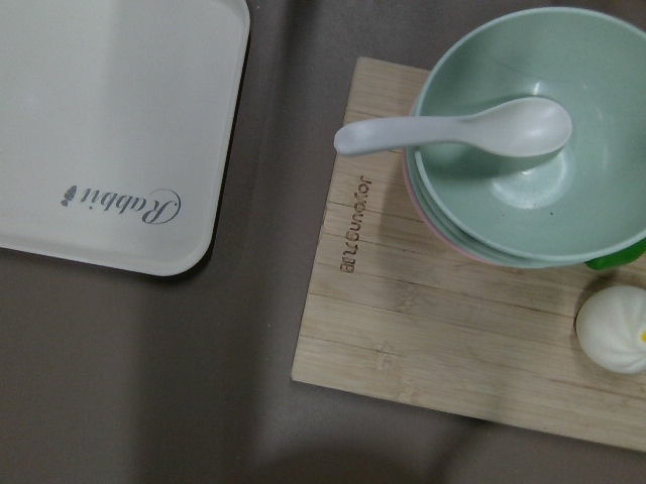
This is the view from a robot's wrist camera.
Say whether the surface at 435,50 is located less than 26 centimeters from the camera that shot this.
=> no
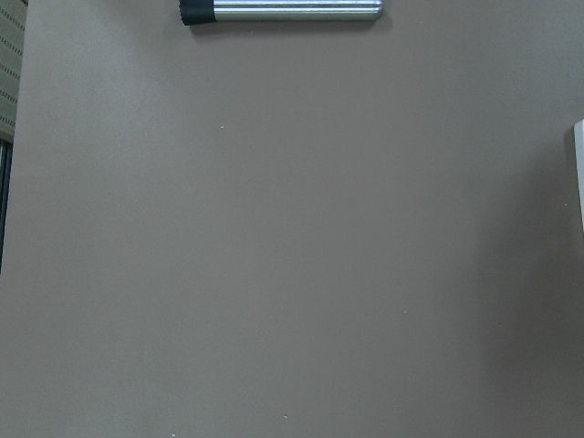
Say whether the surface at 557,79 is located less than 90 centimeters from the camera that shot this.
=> yes
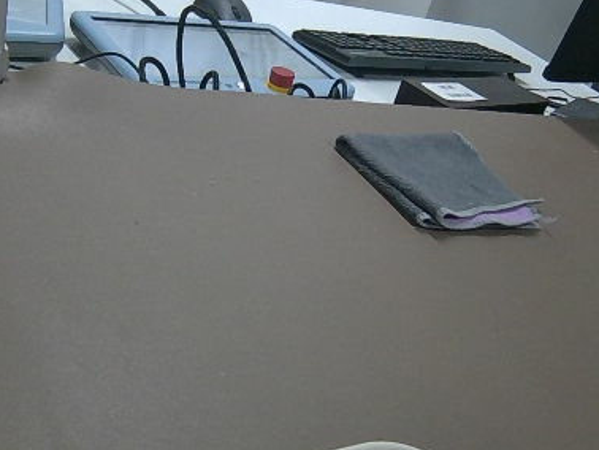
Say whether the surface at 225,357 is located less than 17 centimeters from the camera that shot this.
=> no
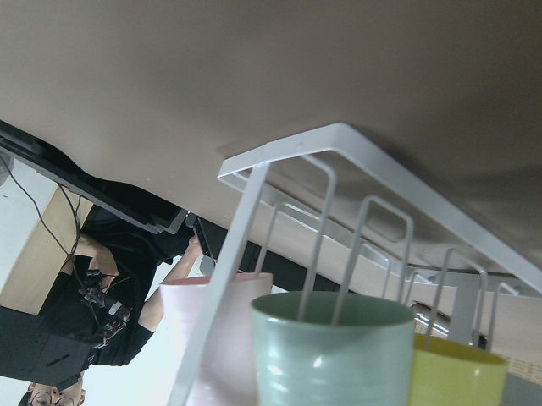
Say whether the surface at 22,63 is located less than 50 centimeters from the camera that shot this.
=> yes
